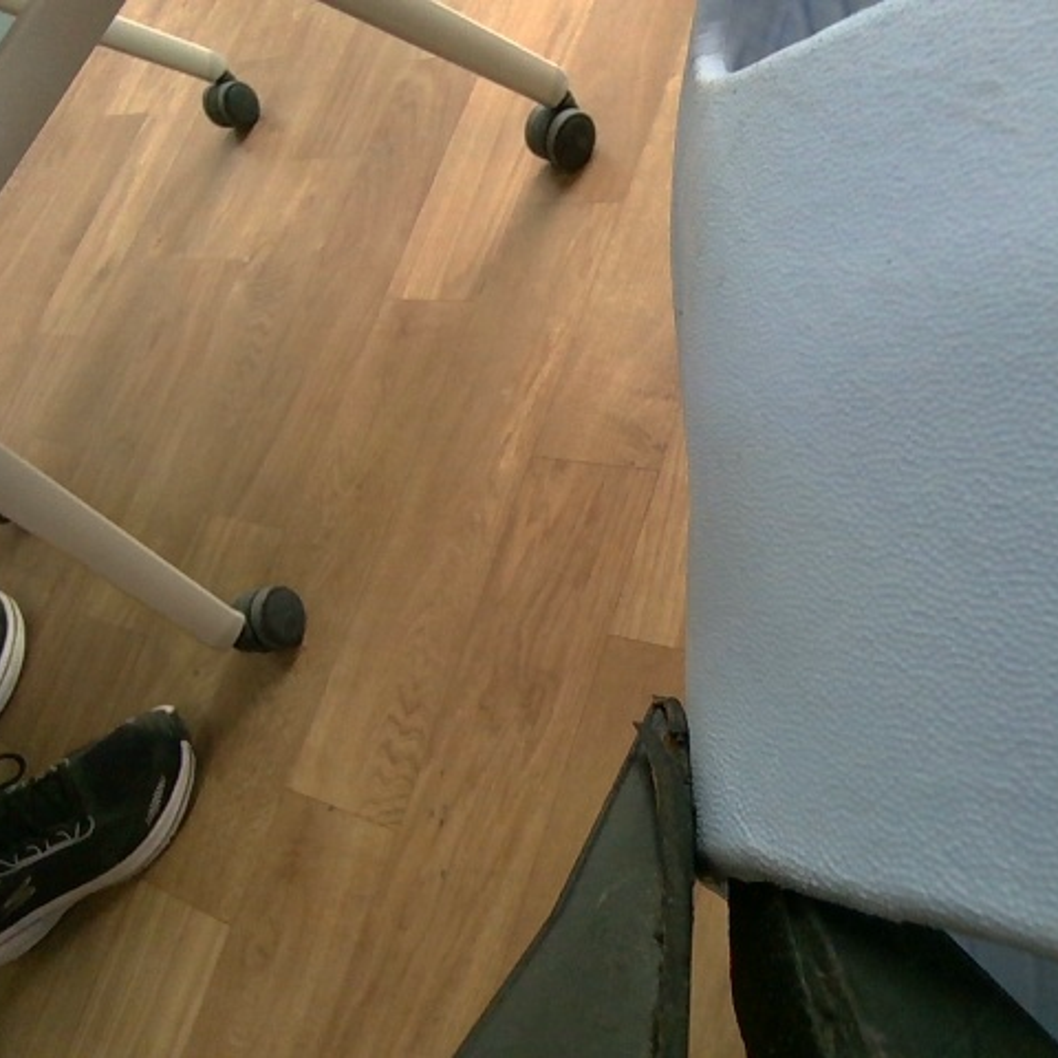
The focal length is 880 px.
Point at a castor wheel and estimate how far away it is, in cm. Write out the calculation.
Pixel: (274, 611)
Endpoints: (270, 587), (270, 651)
Apparent size = 651 − 587 = 64 px
True size ≈ 5.0 cm
Depth = focal length × true size / apparent size = 880 × 5.0 / 64 = 68.8 cm
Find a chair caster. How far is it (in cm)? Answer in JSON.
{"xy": [230, 100], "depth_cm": 96.4}
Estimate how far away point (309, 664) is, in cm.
69.3
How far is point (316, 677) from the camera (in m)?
0.685
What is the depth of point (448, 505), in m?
0.690
